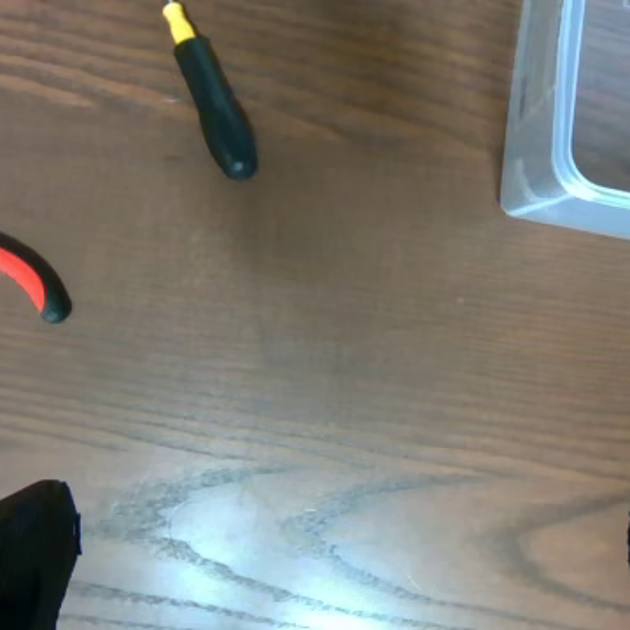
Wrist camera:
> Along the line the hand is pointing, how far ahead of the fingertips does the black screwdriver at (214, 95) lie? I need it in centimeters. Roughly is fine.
25
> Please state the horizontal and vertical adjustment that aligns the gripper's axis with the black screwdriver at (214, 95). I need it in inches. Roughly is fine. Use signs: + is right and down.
(-3, -2)
